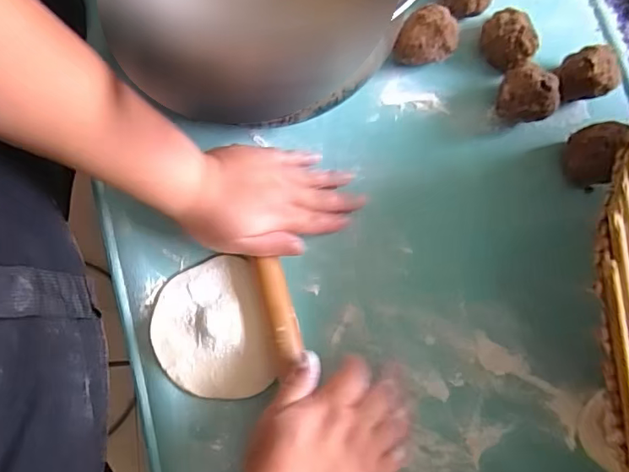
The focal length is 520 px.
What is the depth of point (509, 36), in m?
0.440
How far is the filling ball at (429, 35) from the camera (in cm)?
45.4
